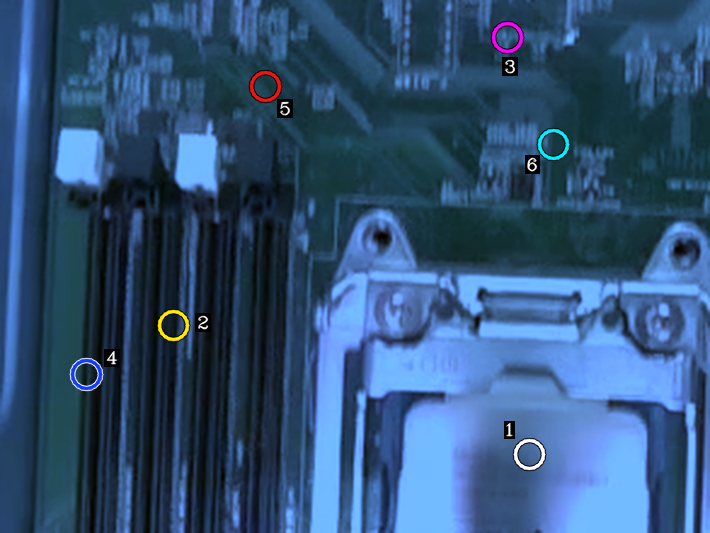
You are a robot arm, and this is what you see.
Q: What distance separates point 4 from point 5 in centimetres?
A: 6.3 cm.
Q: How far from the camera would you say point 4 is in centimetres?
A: 18.5 cm.
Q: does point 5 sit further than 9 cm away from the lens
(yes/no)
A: Yes.
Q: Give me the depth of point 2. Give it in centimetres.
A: 18.2 cm.
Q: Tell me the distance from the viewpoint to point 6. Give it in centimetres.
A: 17.3 cm.
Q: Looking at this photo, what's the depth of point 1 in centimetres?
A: 16.9 cm.
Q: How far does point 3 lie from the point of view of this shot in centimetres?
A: 17.2 cm.
